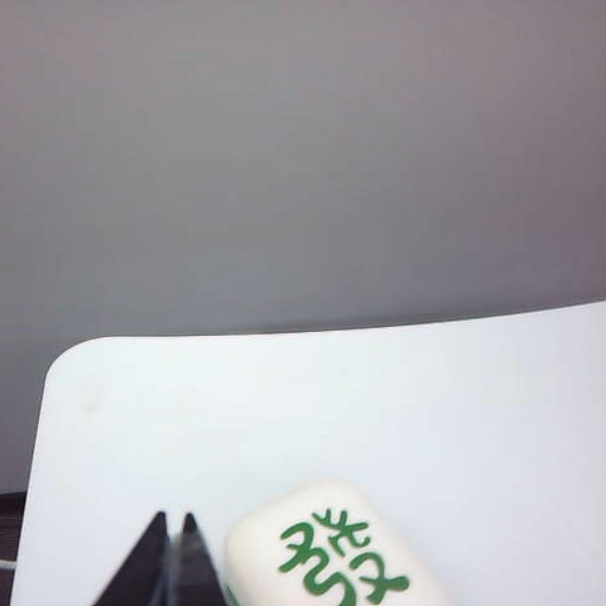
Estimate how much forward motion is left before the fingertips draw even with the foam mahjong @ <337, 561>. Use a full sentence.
The forward offset of the foam mahjong @ <337, 561> from the gripper's fingertips along the approach axis is 114 mm.
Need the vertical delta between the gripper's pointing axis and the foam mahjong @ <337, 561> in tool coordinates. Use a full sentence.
From the hand camera's perspective, the foam mahjong @ <337, 561> is offset from the gripper centerline by 157 mm down.
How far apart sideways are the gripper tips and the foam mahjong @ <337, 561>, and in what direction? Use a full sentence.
The left/right gap between the gripper fingers and the foam mahjong @ <337, 561> measures 60 mm right.
